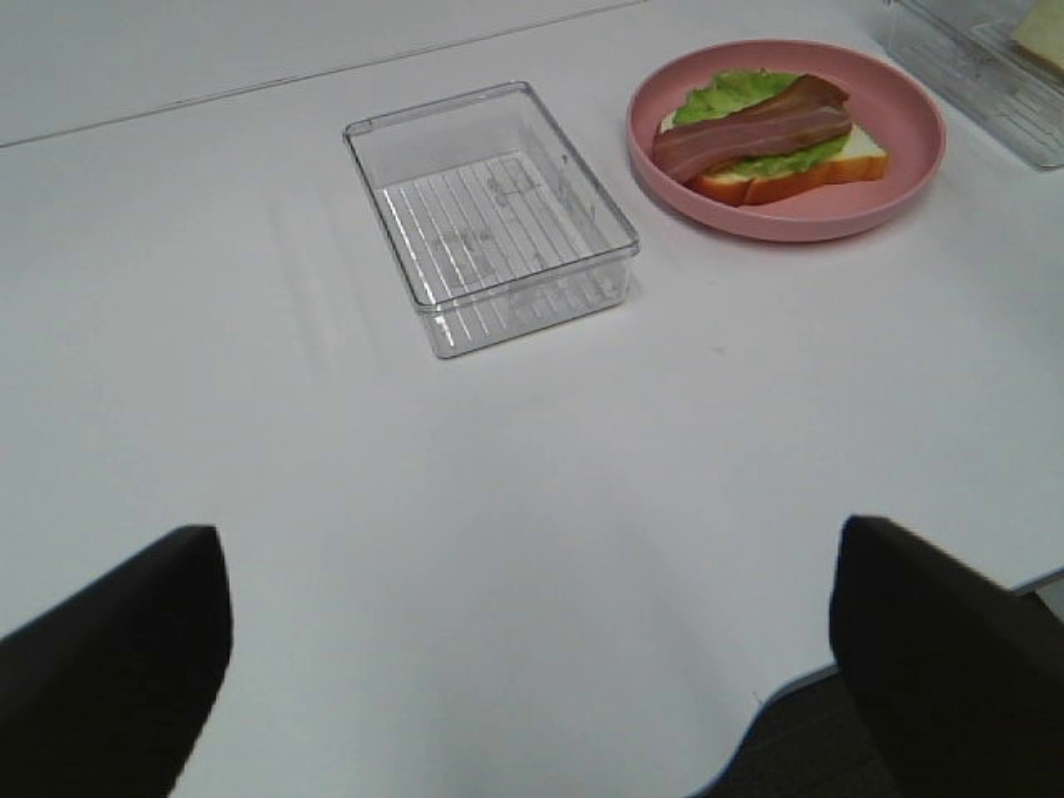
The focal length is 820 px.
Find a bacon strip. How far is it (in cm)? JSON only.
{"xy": [807, 115], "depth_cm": 55.4}
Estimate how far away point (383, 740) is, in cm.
34.0
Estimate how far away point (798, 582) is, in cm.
37.7
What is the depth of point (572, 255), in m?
0.527
